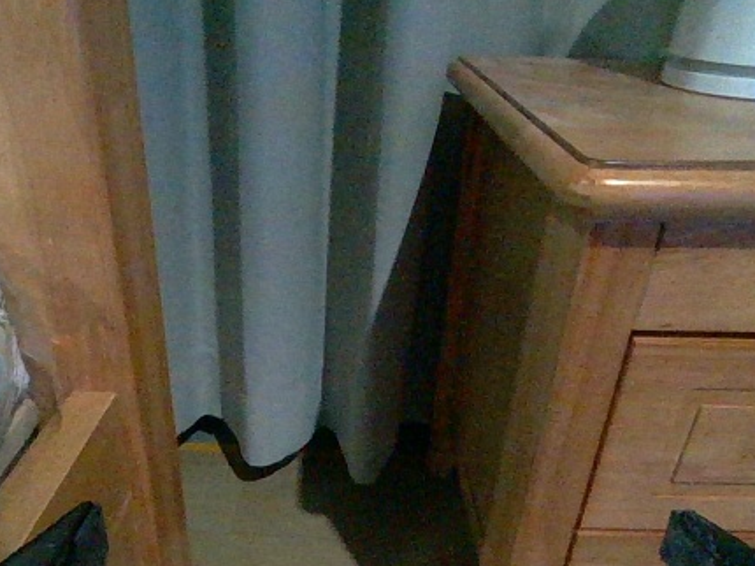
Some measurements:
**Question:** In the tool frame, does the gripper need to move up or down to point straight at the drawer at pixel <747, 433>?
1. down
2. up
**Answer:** 1

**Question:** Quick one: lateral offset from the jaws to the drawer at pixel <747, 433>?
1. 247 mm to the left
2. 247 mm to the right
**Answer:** 2

